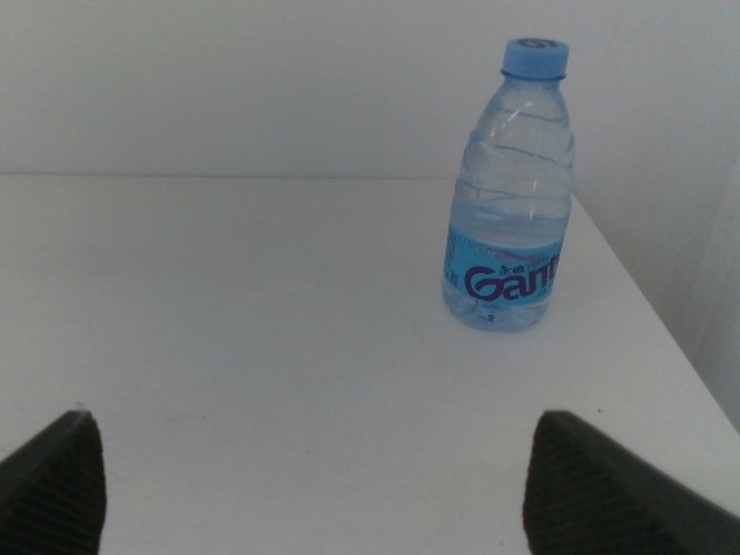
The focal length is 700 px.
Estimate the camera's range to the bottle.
The camera is 389 mm from the bottle.

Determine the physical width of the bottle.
Best guess: 62 mm.

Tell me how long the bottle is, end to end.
Roughly 165 mm at its longest.

